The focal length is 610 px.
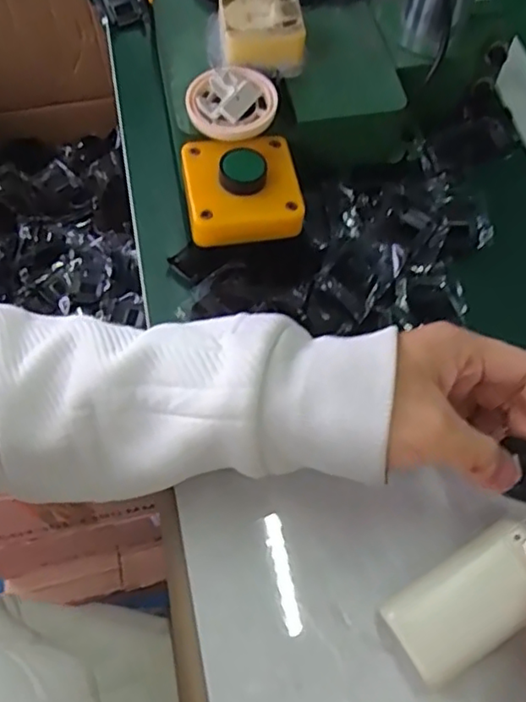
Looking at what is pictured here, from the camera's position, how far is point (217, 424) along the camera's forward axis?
0.262 metres

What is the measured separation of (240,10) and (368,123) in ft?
0.364

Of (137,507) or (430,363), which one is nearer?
(430,363)

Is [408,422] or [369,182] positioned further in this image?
[369,182]

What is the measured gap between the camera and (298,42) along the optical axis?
0.393 meters

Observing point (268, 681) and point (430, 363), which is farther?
point (268, 681)

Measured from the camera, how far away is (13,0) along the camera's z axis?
573 millimetres

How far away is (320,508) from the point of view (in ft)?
1.083

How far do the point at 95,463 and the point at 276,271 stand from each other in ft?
0.538

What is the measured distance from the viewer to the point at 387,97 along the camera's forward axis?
0.399 metres

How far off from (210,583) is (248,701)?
0.056 metres

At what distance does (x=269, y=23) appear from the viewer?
0.402 m

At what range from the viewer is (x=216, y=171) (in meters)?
0.366

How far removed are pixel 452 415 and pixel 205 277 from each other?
0.190m

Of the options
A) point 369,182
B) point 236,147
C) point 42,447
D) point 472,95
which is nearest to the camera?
point 42,447

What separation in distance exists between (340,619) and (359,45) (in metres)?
0.365

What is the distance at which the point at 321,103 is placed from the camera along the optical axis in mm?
398

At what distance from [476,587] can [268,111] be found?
0.959 feet

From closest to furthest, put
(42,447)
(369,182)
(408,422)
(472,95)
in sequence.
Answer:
(408,422) → (42,447) → (369,182) → (472,95)

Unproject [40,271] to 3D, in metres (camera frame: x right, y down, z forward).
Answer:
(-0.207, -0.074, 0.570)

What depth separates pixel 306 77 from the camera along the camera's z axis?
40.7 centimetres

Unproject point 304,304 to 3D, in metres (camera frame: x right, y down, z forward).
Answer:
(0.026, -0.029, 0.380)

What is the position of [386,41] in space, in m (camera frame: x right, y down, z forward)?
(0.087, -0.217, 0.426)
